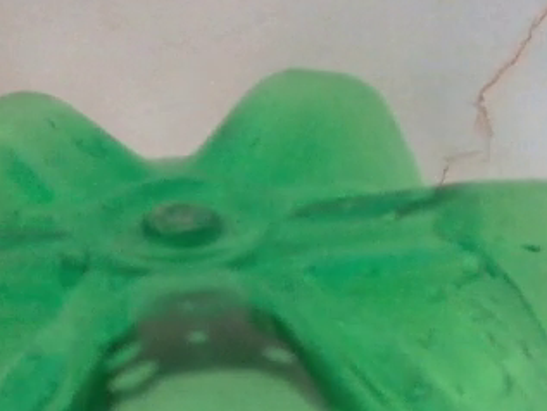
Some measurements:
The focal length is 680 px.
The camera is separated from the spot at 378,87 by 0.156 metres.
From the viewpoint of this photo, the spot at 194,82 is 0.162 metres away.
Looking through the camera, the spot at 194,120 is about 0.165 metres away.
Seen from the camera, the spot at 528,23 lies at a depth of 0.147 metres.
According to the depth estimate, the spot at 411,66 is 0.153 metres from the camera.
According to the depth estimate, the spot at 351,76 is 0.156 metres from the camera.
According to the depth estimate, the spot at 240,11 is 0.156 metres from the camera.
